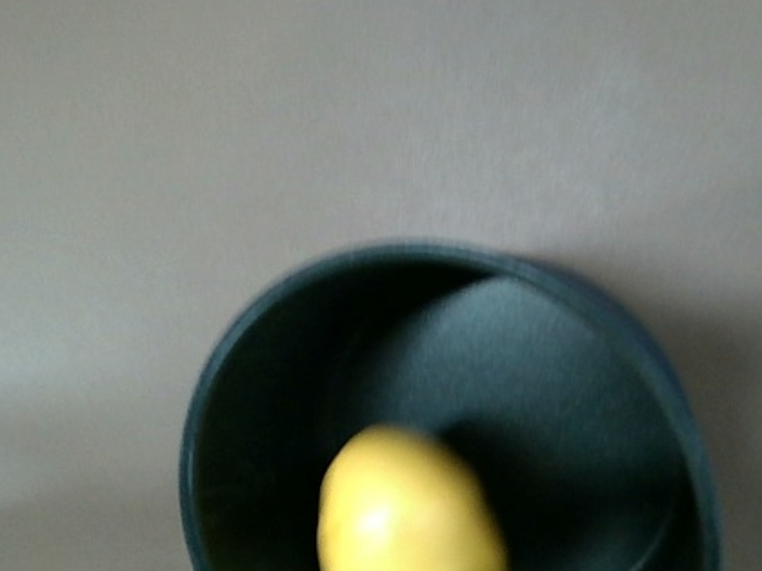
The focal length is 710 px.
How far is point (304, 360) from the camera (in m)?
0.279
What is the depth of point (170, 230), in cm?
33.1
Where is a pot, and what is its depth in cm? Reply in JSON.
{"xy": [211, 446], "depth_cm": 25.5}
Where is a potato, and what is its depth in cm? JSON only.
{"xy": [415, 544], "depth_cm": 23.6}
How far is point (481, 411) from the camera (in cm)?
28.5
